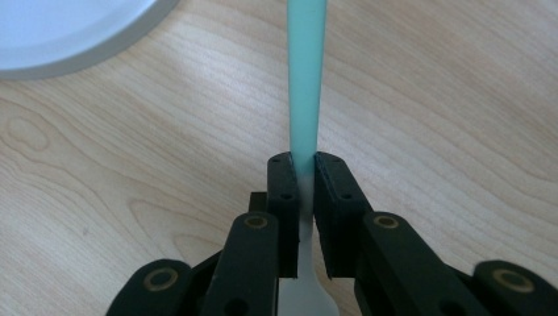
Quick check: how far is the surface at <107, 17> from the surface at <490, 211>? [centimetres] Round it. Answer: 21cm.
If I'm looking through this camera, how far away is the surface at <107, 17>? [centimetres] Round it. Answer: 14cm.
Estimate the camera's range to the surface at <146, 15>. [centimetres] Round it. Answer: 14cm.
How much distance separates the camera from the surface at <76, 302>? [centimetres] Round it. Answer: 14cm.
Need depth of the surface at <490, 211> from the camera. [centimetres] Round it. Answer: 14cm.
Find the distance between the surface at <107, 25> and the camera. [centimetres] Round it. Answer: 14cm.
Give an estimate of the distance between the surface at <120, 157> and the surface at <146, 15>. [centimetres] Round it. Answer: 7cm.
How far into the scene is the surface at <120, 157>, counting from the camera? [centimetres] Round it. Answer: 15cm.
